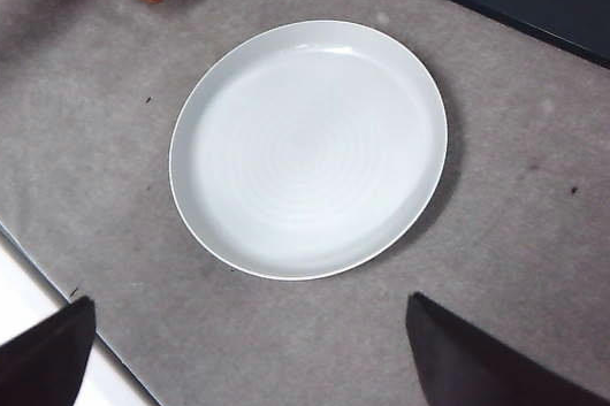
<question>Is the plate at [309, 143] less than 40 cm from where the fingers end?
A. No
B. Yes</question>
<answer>B</answer>
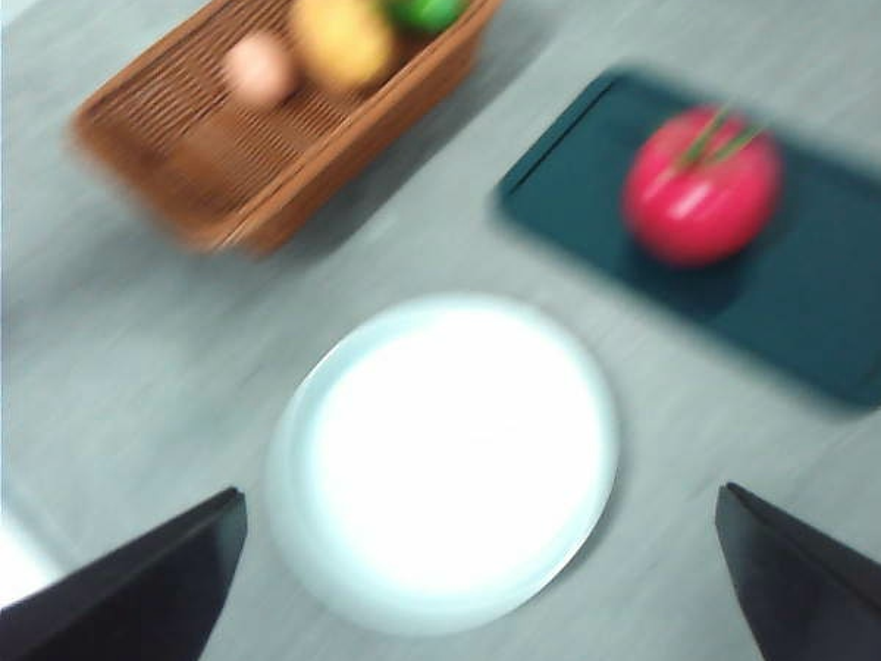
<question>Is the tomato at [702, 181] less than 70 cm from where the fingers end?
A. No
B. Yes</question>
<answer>B</answer>
